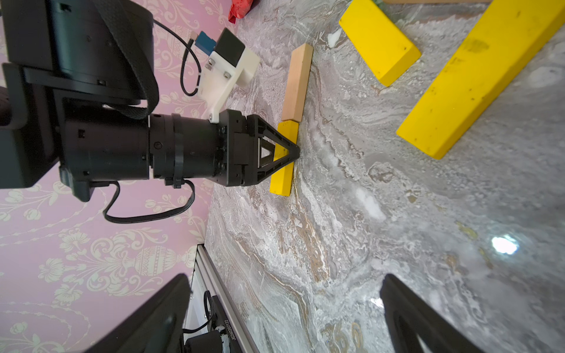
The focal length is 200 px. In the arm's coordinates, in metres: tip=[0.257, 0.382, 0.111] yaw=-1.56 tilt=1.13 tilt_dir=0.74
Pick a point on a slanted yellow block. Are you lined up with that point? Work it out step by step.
Slanted yellow block: at (389, 53)
Going straight down, the gripper lands at: (390, 268)
Offset right in the picture ≈ 0.032 m
Offset up in the picture ≈ 0.150 m
Picture right, in the arm's axes = (cos(yaw), sin(yaw)) = (cos(-1.56), sin(-1.56)) = (0.011, -1.000)
Picture up, in the arm's axes = (-sin(yaw), cos(yaw)) = (1.000, 0.011)
Move = offset right * picture right + offset up * picture up = 0.032 * (0.011, -1.000) + 0.150 * (1.000, 0.011) = (0.150, -0.030) m
Target = tip + move = (0.257, 0.382) + (0.150, -0.030) = (0.407, 0.352) m
Length of the move = sqrt(0.150^2 + (-0.030)^2) = 0.153 m
Lined up (within 0.02 m)? 0.153 >= 0.02, so no
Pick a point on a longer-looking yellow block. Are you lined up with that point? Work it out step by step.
Longer-looking yellow block: at (516, 26)
Going straight down, the gripper lands at: (390, 268)
Offset right in the picture ≈ 0.090 m
Offset up in the picture ≈ 0.117 m
Picture right, in the arm's axes = (cos(yaw), sin(yaw)) = (cos(-1.56), sin(-1.56)) = (0.011, -1.000)
Picture up, in the arm's axes = (-sin(yaw), cos(yaw)) = (1.000, 0.011)
Move = offset right * picture right + offset up * picture up = 0.090 * (0.011, -1.000) + 0.117 * (1.000, 0.011) = (0.118, -0.089) m
Target = tip + move = (0.257, 0.382) + (0.118, -0.089) = (0.375, 0.293) m
Length of the move = sqrt(0.118^2 + (-0.089)^2) = 0.148 m
Lined up (within 0.02 m)? 0.148 >= 0.02, so no
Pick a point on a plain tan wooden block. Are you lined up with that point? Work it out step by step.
Plain tan wooden block: at (301, 59)
Going straight down, the gripper lands at: (390, 268)
Offset right in the picture ≈ -0.067 m
Offset up in the picture ≈ 0.220 m
Picture right, in the arm's axes = (cos(yaw), sin(yaw)) = (cos(-1.56), sin(-1.56)) = (0.011, -1.000)
Picture up, in the arm's axes = (-sin(yaw), cos(yaw)) = (1.000, 0.011)
Move = offset right * picture right + offset up * picture up = -0.067 * (0.011, -1.000) + 0.220 * (1.000, 0.011) = (0.219, 0.069) m
Target = tip + move = (0.257, 0.382) + (0.219, 0.069) = (0.476, 0.451) m
Length of the move = sqrt(0.219^2 + 0.069^2) = 0.230 m
Lined up (within 0.02 m)? 0.230 >= 0.02, so no
